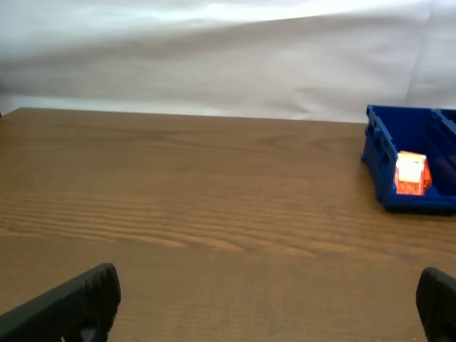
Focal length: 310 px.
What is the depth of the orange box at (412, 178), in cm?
39.1
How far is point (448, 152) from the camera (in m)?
0.39
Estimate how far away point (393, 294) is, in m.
0.28
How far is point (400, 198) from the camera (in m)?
0.36
